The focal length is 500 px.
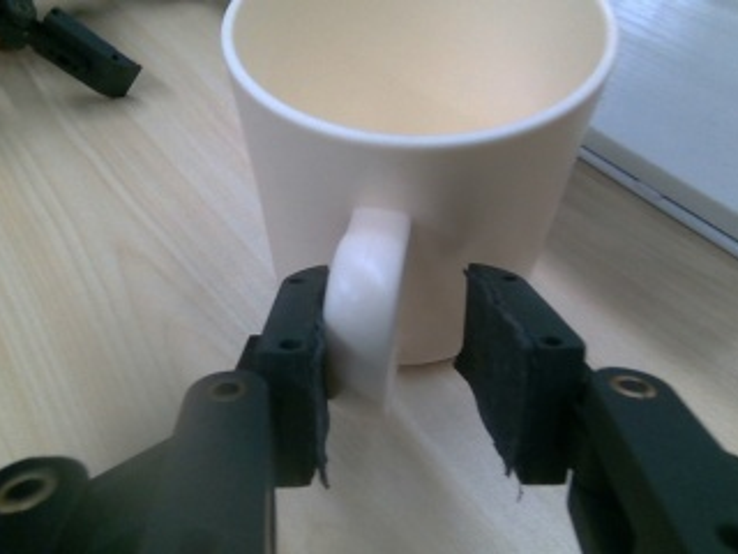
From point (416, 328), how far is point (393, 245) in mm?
48

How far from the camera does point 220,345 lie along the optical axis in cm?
16.1

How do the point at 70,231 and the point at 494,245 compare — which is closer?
the point at 494,245

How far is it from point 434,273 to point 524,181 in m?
0.03

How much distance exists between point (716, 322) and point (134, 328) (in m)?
0.19

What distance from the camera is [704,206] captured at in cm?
17.4

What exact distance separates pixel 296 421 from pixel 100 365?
112 mm

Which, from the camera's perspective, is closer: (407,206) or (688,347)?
(407,206)

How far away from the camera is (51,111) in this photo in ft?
0.76

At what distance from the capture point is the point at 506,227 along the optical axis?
0.10 metres

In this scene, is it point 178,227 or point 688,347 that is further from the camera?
point 178,227

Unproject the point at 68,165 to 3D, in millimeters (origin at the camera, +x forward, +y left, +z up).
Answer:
(210, 129, 48)

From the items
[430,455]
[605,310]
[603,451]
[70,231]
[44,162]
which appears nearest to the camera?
[603,451]

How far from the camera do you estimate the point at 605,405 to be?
0.215 ft

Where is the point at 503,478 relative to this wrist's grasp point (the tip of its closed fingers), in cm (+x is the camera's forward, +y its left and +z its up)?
(2.4, -3.1, -4.8)

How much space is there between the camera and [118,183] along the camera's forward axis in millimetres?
203

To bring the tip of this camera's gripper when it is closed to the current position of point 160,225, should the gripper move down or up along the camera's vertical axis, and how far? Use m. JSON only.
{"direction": "up", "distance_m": 0.026}

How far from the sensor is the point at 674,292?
16.9 centimetres

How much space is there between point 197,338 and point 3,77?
19.6 centimetres

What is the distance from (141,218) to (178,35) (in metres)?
0.13

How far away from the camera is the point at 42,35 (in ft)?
0.68

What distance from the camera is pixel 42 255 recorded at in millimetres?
183

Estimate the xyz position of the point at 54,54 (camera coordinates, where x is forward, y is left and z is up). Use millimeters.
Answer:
(213, 138, 97)

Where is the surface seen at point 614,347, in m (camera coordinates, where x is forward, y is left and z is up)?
(0.158, -0.077, -0.022)

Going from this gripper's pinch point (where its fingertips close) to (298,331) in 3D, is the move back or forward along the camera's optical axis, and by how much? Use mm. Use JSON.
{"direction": "back", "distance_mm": 36}

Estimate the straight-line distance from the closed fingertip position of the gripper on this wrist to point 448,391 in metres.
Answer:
0.05

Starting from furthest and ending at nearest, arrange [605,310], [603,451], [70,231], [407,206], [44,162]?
1. [44,162]
2. [70,231]
3. [605,310]
4. [407,206]
5. [603,451]
